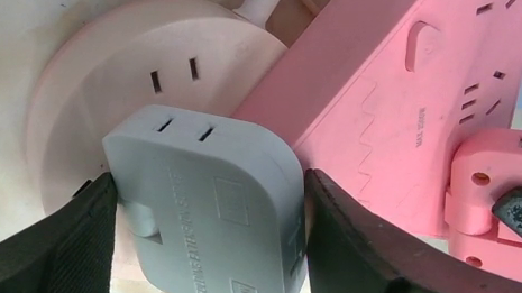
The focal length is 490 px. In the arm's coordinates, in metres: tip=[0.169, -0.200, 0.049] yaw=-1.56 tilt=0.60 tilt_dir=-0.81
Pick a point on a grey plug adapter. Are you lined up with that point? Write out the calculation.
Grey plug adapter: at (207, 172)
Where the gripper would land if lowered vertically: (213, 182)
Error right in the image: about -0.014 m
Error up in the image: about 0.021 m
Image right, in the arm's axes = (cos(yaw), sin(yaw)) = (cos(-1.56), sin(-1.56)) = (0.011, -1.000)
Image up, in the arm's axes = (-sin(yaw), cos(yaw)) = (1.000, 0.011)
Move = error right * image right + error up * image up = -0.014 * (0.011, -1.000) + 0.021 * (1.000, 0.011) = (0.021, 0.014) m
Target = tip + move = (0.169, -0.200) + (0.021, 0.014) = (0.190, -0.186) m
Distance to move = sqrt(0.021^2 + 0.014^2) = 0.025 m
Lined up (within 0.02 m)? 0.025 >= 0.02, so no
